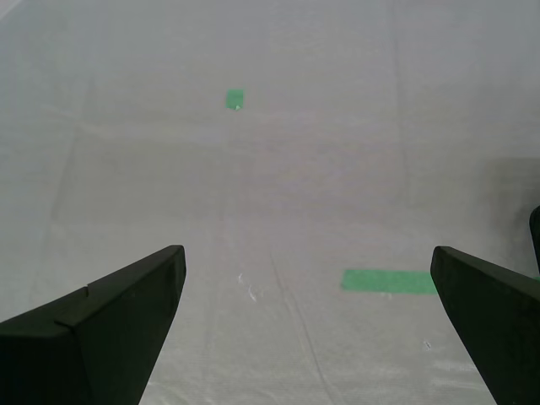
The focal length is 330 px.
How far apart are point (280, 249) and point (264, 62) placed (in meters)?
0.21

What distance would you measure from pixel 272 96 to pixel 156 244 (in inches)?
7.48

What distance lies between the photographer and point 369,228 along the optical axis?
0.981 ft

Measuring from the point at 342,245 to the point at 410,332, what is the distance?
89 mm

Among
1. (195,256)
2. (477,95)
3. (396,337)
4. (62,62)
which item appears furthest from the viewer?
(62,62)

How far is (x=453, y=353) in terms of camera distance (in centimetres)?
26.2

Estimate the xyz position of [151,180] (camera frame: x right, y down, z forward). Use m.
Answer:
(-0.124, -0.025, 0.326)

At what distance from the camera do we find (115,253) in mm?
304

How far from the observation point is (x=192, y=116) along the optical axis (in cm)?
34.8

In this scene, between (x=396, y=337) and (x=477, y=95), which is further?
(x=477, y=95)

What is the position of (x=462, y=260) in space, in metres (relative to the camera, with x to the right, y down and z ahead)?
(0.051, 0.015, 0.091)

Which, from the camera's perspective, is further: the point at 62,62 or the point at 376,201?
the point at 62,62

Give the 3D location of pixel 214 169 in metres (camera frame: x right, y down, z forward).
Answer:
(-0.061, -0.036, 0.326)

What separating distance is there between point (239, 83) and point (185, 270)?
294mm

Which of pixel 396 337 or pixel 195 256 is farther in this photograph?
pixel 195 256

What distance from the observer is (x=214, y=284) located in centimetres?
29.0

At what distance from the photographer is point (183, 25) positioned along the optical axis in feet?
1.28

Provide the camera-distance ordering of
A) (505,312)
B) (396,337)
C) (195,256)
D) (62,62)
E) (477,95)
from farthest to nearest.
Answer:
(62,62) → (477,95) → (195,256) → (396,337) → (505,312)

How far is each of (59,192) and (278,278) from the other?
0.771 ft

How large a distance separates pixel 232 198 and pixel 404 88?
21.3 cm

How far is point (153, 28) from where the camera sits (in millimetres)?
392

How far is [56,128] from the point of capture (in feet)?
1.16

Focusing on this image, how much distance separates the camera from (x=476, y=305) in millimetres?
85
